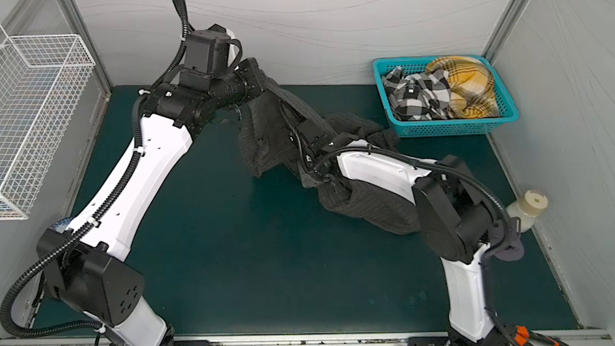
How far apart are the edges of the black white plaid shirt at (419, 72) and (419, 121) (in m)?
0.169
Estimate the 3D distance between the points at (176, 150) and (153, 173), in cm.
5.0
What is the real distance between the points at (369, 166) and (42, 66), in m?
0.709
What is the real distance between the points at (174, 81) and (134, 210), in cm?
21.0
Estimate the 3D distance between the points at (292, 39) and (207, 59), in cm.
64.9
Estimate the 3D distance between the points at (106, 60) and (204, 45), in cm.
77.5
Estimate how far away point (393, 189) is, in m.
0.612
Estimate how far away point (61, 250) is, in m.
0.409
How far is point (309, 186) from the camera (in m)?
0.899
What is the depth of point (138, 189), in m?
0.467
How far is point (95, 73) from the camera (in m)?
1.201
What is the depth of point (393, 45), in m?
1.181
